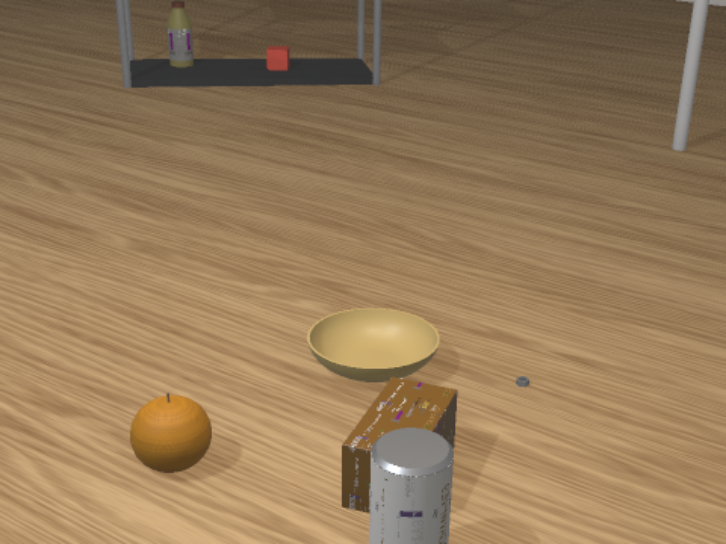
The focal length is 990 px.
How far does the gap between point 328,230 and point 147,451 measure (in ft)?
2.233

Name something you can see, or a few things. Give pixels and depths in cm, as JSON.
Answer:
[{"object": "can", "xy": [410, 508], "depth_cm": 76.2}, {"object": "bowl", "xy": [372, 343], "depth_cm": 118.9}]

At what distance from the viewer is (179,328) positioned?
1.233m

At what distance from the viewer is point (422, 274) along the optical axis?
4.577ft

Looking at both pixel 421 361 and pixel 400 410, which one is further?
pixel 421 361

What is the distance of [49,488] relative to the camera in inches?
36.66

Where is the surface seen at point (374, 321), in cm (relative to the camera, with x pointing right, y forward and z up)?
(1.4, 120.2, -6.0)

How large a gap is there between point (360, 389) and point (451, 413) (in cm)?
17.0

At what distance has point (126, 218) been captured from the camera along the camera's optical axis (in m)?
1.579

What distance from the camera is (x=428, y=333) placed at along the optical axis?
1163 millimetres

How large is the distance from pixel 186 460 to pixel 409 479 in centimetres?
26.7

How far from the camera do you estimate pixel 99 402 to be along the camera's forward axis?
3.516 ft

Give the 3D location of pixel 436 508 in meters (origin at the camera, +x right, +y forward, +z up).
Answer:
(0.058, 0.769, -0.186)

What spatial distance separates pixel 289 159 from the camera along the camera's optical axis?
187.8cm

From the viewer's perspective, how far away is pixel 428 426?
0.903 m

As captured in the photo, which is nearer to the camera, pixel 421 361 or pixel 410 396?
pixel 410 396

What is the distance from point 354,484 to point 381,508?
0.117 metres
